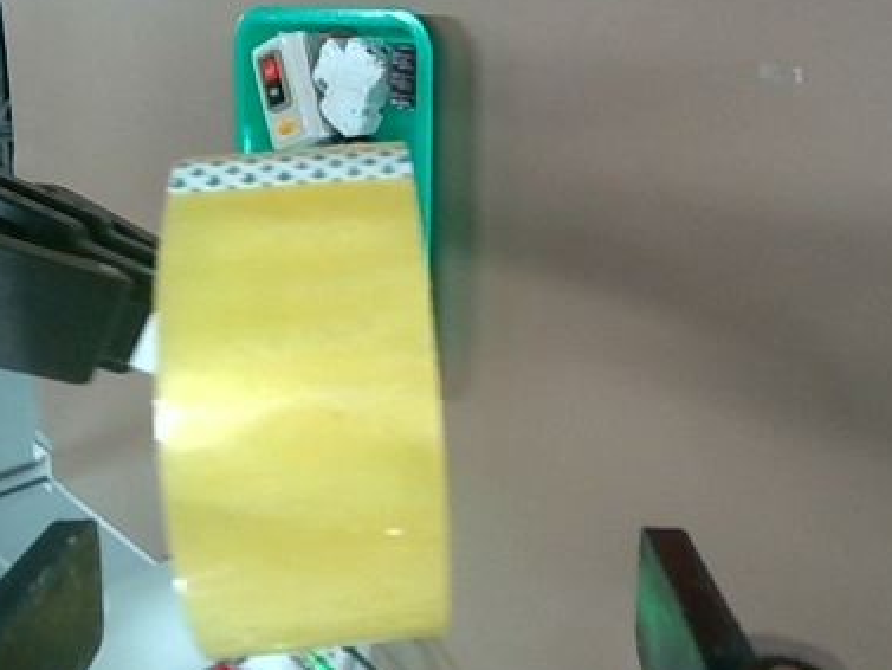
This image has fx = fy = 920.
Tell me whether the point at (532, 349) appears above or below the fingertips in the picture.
The point at (532, 349) appears above the fingertips in the picture.

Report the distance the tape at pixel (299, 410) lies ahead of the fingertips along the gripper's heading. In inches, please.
Estimated 0.6 in.

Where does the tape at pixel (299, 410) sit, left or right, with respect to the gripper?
Easy: left.

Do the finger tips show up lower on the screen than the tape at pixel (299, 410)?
Yes.

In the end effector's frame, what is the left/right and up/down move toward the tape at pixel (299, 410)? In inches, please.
Move the gripper 0.6 in to the left and 0.8 in up.

